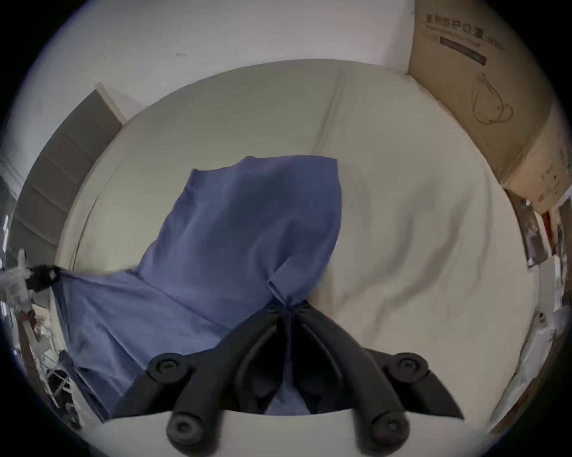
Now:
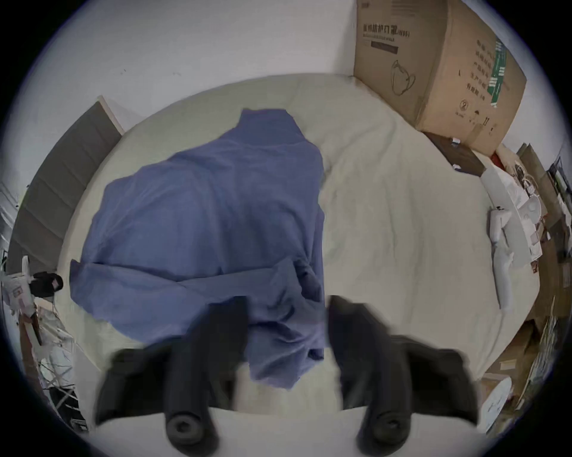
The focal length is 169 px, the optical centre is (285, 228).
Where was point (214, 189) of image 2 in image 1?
[182, 313]
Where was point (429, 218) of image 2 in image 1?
out of view
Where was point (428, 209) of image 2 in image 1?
out of view
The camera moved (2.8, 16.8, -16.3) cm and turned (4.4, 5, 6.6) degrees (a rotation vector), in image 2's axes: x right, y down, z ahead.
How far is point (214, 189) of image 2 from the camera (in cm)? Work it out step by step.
In image 1: (182, 313)
Lens distortion: too large to triangulate
Depth by eye ~ 27.4 cm
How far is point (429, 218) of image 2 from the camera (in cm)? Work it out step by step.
In image 1: out of view, so can't triangulate
Depth by eye ~ 21.2 cm
